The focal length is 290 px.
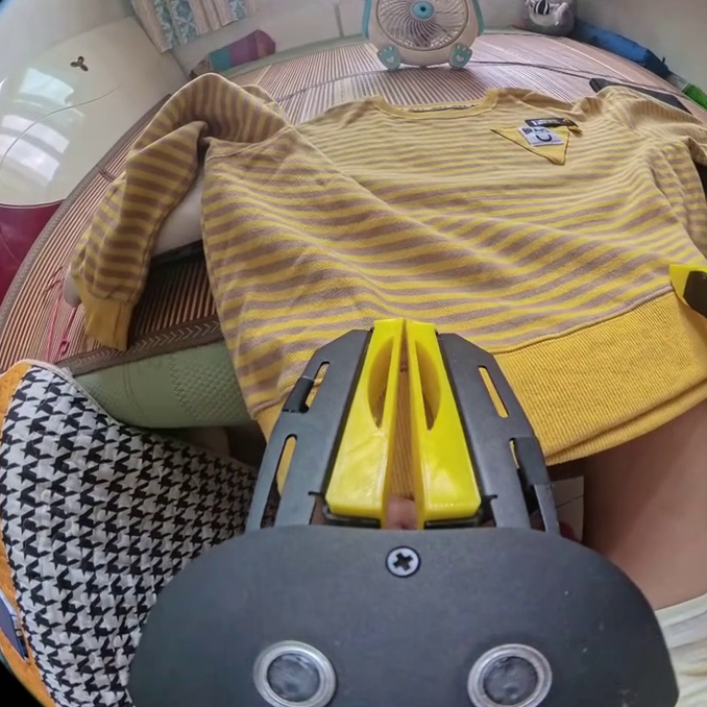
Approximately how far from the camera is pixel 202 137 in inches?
9.47

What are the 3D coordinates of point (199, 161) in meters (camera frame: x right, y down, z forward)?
(-0.174, -0.198, 0.253)

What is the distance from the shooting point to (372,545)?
0.05 meters

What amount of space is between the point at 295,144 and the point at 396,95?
1.077ft

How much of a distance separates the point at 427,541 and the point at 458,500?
1.7 centimetres

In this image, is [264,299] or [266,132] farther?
[266,132]

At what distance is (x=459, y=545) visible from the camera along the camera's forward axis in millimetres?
48

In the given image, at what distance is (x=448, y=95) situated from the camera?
0.39 metres

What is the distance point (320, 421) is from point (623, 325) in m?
0.21

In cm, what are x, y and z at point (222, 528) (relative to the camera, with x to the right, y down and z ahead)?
(-22.1, 27.8, 40.8)

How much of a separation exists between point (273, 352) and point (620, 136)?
1.823 ft

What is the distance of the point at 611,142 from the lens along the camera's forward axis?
0.25m

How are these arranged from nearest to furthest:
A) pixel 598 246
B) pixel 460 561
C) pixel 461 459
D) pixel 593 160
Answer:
pixel 460 561, pixel 461 459, pixel 598 246, pixel 593 160

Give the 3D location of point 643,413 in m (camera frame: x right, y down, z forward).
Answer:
(0.187, 0.043, 0.127)

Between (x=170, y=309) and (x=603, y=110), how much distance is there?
0.75 m

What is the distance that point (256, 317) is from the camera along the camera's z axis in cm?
21.7

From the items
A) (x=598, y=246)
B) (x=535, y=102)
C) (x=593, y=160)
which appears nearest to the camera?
(x=598, y=246)

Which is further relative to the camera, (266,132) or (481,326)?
(266,132)

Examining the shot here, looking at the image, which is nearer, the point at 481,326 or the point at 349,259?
the point at 481,326

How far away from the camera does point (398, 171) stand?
30.5 centimetres

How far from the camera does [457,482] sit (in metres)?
0.07

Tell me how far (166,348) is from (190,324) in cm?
4.0

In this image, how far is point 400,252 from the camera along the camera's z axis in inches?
8.92
